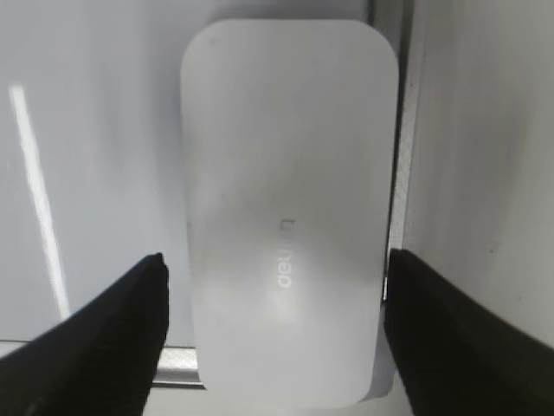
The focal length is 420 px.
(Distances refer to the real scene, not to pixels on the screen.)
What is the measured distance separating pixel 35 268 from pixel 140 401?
0.10m

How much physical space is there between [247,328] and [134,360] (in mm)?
50

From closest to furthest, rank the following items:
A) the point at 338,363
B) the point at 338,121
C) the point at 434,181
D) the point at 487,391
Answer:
1. the point at 487,391
2. the point at 338,121
3. the point at 338,363
4. the point at 434,181

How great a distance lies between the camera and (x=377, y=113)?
0.12 meters

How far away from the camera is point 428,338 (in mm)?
93

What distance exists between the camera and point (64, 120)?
152mm

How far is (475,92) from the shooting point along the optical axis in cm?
15.4

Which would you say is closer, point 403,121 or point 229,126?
point 229,126

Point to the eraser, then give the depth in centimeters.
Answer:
[290, 209], 12.7 centimeters

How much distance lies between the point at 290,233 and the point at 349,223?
18mm

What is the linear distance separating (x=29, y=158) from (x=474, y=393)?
158mm

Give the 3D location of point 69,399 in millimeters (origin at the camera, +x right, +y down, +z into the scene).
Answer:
(-31, 31, 64)

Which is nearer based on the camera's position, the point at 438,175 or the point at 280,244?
the point at 280,244

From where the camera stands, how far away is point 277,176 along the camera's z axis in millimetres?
125

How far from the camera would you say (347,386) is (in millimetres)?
148

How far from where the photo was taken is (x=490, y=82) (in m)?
0.15

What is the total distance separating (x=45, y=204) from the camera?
163 mm

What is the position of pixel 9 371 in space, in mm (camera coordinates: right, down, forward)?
(-42, 28, 66)
